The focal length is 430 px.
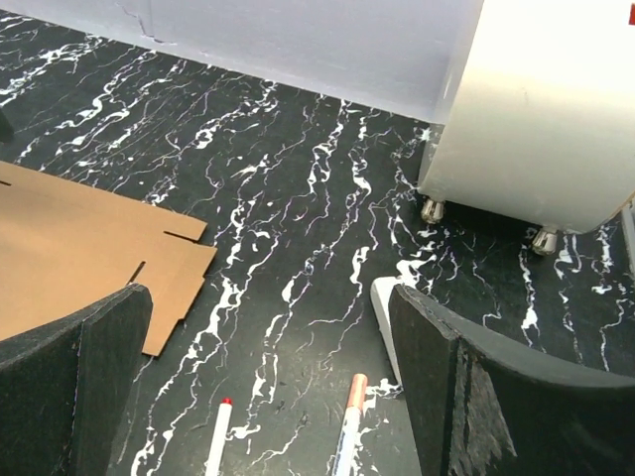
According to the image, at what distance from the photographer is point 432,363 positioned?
0.354 feet

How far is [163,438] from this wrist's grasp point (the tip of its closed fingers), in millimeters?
244

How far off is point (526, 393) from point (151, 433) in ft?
1.080

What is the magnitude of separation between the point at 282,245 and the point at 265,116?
0.241 metres

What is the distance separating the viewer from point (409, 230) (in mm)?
500

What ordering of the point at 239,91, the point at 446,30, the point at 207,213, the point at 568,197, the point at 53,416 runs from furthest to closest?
the point at 239,91, the point at 446,30, the point at 207,213, the point at 568,197, the point at 53,416

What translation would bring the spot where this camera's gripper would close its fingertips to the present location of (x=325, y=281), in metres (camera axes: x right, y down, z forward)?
(0.026, 0.025, 0.291)

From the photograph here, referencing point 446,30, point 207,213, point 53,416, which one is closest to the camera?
point 53,416

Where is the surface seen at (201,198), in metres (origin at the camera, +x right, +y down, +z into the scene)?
(-0.135, -0.046, 0.494)

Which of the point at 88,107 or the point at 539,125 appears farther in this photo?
the point at 88,107

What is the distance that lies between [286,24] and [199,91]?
163 mm

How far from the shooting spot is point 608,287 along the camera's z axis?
1.575 feet

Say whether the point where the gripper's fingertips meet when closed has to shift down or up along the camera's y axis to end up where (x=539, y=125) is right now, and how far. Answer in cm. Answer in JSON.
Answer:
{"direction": "up", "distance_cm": 11.1}

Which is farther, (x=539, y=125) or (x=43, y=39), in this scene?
(x=43, y=39)

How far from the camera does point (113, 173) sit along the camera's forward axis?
504 mm

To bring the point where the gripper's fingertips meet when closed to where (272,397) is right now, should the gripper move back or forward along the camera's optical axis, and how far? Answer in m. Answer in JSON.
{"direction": "forward", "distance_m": 0.207}

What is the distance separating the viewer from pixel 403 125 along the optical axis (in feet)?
2.099

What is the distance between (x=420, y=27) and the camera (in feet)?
1.930

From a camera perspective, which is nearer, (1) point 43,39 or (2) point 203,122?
(2) point 203,122

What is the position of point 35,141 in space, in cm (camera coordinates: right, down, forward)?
(-36.2, -12.4, 52.6)

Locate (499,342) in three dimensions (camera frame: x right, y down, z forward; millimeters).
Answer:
(38, 22, 92)

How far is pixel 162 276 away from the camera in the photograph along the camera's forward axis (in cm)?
41.4

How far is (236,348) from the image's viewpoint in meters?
0.379

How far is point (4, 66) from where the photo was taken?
2.048 ft

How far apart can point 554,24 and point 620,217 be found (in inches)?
12.93

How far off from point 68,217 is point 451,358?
0.465 metres

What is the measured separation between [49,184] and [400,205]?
413 mm
